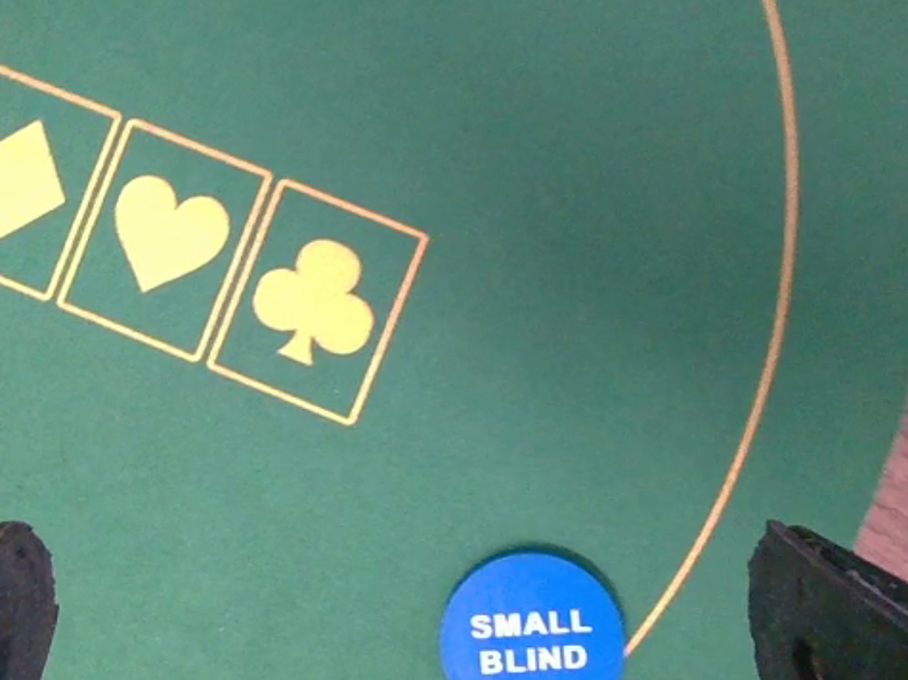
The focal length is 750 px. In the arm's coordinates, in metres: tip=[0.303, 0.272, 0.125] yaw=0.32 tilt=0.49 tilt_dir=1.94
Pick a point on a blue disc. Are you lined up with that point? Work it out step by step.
Blue disc: at (532, 627)
Where the gripper would land: (411, 448)
Offset right in the image ≈ 0.032 m
Offset up in the image ≈ -0.047 m
Image right, in the arm's axes = (cos(yaw), sin(yaw)) = (cos(0.32), sin(0.32)) = (0.949, 0.315)
Image up, in the arm's axes = (-sin(yaw), cos(yaw)) = (-0.315, 0.949)
Move = offset right × image right + offset up × image up = 0.032 × (0.949, 0.315) + (-0.047) × (-0.315, 0.949) = (0.045, -0.035) m
Goal = tip + move = (0.303, 0.272) + (0.045, -0.035) = (0.348, 0.237) m
Length of the move = √(0.045² + (-0.035)²) = 0.057 m
Lined up (within 0.02 m)? 0.057 ≥ 0.02, so no
